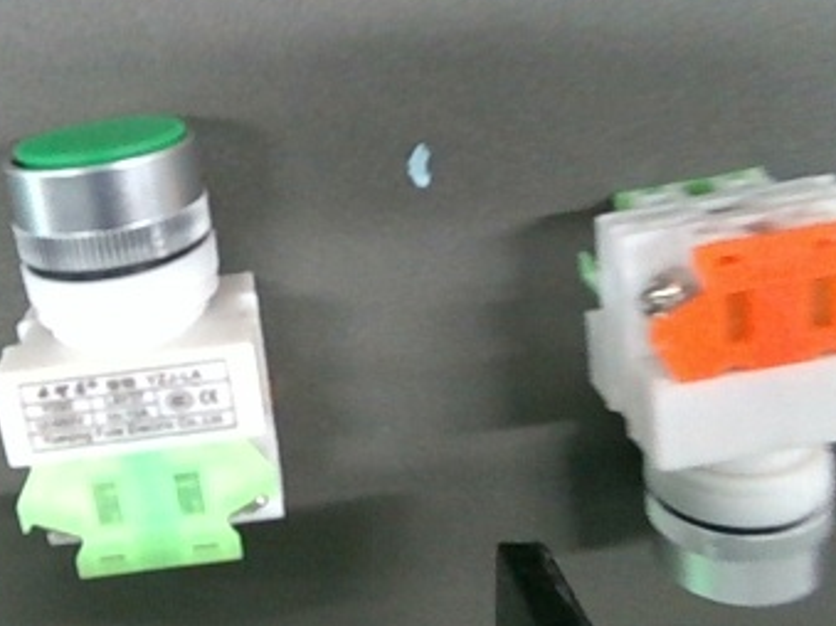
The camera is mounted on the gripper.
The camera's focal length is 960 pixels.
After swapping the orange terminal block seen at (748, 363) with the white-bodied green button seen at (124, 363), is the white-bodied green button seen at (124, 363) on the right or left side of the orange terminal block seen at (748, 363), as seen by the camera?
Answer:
right
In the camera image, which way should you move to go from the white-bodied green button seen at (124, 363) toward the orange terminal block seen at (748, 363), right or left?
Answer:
right
